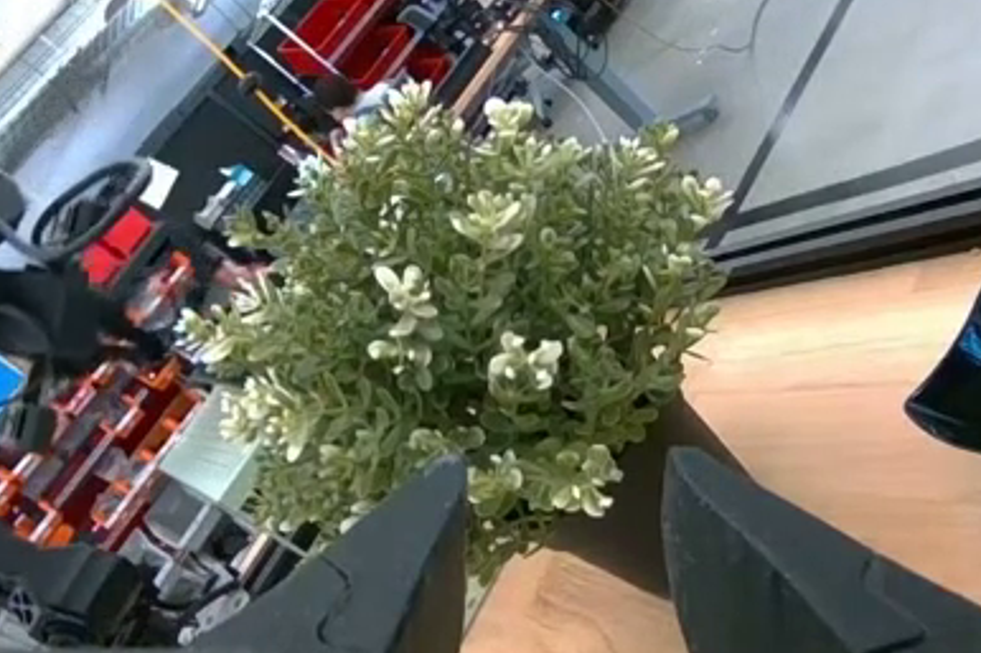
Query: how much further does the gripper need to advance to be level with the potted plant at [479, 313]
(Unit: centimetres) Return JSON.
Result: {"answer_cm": 13.9}
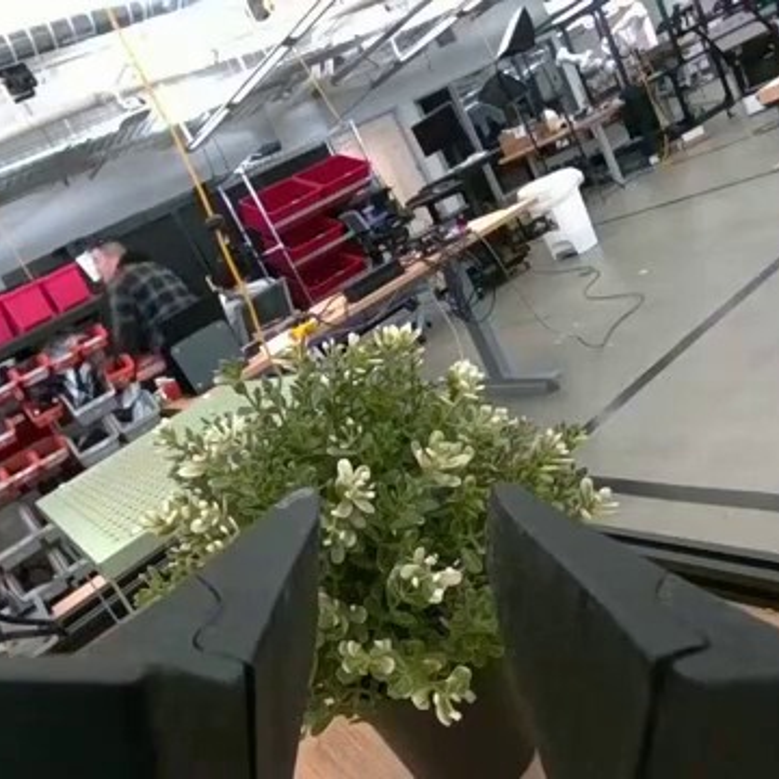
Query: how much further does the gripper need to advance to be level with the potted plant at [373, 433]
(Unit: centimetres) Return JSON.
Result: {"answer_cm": 16.3}
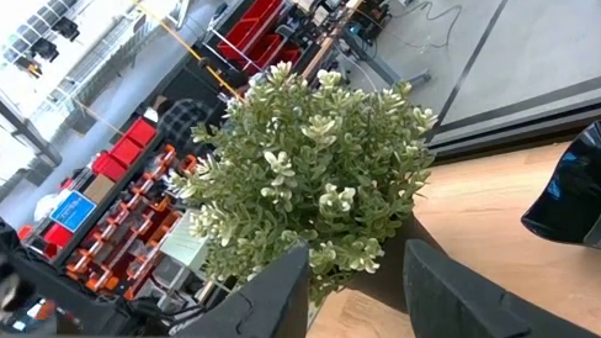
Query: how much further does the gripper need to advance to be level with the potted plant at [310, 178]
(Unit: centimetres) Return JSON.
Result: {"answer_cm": 13.8}
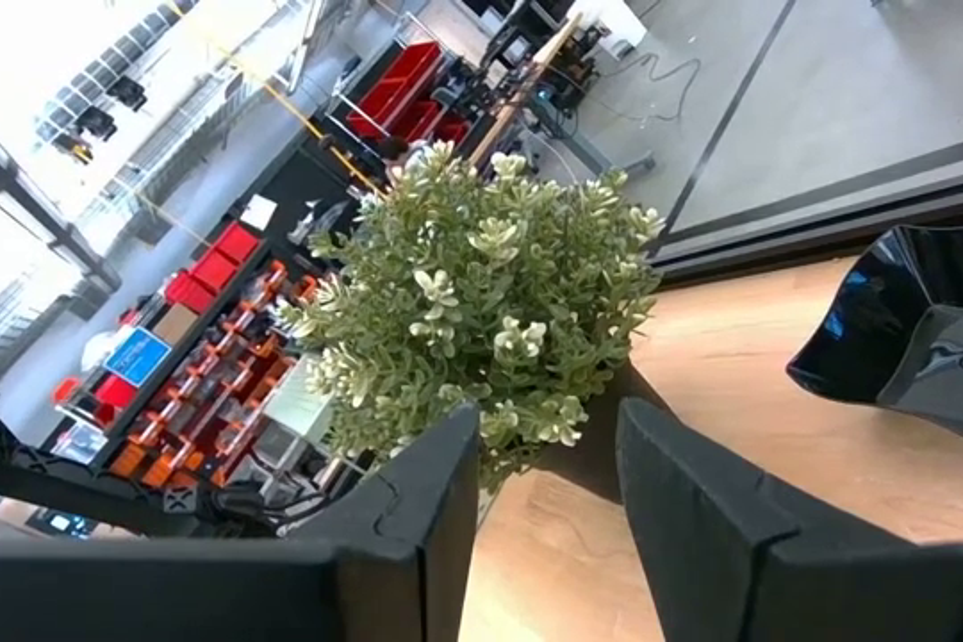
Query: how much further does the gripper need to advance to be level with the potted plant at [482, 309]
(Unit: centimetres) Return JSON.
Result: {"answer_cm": 13.8}
